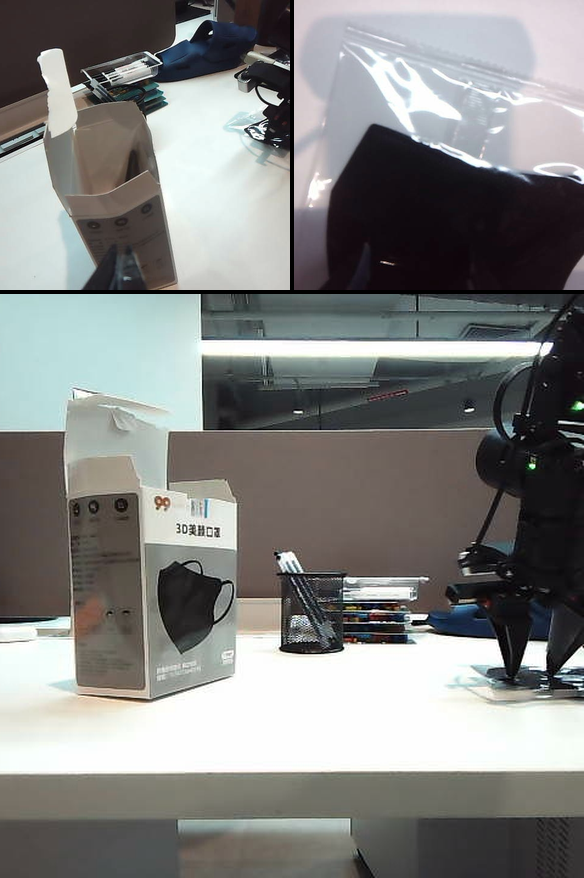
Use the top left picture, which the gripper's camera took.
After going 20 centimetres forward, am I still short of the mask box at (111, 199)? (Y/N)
N
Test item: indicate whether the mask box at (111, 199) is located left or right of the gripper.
left
